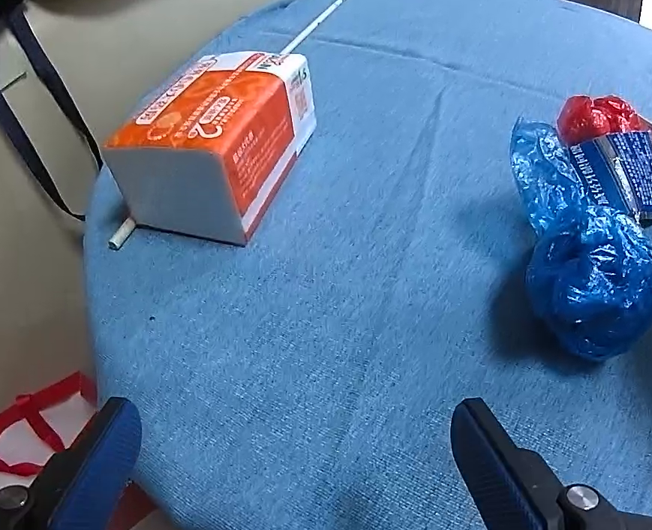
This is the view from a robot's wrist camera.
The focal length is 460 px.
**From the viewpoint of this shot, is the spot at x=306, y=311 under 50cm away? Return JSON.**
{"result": true}

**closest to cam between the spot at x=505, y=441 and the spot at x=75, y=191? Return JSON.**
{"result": "spot at x=505, y=441"}

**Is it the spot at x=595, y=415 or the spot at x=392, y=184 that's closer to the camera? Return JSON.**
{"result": "spot at x=595, y=415"}

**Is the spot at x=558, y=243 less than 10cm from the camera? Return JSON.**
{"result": false}

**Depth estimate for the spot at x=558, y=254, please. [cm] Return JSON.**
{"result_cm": 18.8}

